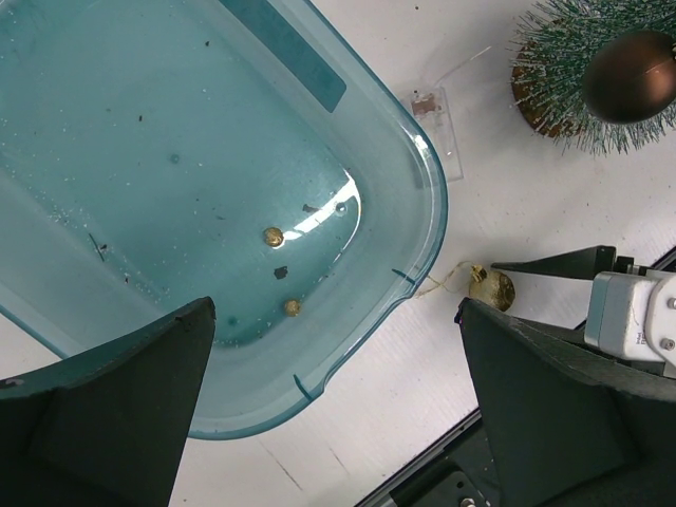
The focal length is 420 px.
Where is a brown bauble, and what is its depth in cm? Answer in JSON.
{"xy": [630, 76], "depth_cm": 21.1}
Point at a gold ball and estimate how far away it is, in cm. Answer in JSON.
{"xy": [273, 235], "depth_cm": 32.9}
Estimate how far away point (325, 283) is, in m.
0.344
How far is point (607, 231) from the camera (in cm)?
39.3
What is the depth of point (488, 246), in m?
0.372
